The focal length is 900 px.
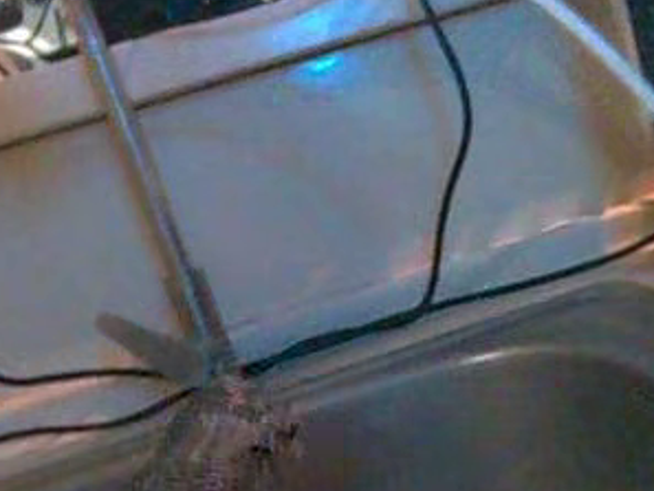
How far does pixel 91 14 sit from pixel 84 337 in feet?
0.68

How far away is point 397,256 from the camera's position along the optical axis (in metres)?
0.64

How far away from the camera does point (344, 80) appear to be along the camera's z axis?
0.62m

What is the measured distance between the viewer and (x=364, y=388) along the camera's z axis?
554mm

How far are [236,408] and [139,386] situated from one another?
0.55 metres

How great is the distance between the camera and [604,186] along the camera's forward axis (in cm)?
64.0

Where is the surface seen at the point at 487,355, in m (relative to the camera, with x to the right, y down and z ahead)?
(0.098, 0.067, 0.533)

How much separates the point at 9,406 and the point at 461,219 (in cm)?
34.0

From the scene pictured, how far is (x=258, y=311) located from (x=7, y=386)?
0.582 ft

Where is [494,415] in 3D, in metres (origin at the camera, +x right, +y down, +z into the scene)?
(0.102, 0.104, 0.533)

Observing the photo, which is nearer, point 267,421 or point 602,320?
point 267,421

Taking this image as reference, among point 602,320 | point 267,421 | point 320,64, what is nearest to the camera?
point 267,421

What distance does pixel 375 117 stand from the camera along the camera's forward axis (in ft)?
2.05

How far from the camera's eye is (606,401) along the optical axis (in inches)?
18.48

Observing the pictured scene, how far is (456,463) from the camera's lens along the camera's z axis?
21.56 inches

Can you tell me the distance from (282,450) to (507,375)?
45.0 cm

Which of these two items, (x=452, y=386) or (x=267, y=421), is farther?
(x=452, y=386)

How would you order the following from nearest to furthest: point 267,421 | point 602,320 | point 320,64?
point 267,421 → point 602,320 → point 320,64

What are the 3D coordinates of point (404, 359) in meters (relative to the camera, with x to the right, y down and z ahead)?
(0.050, 0.074, 0.566)

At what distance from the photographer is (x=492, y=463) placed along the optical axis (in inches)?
21.21

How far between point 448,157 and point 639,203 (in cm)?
14.4

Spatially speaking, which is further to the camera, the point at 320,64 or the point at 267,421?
the point at 320,64

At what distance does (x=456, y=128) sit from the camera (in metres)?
0.63
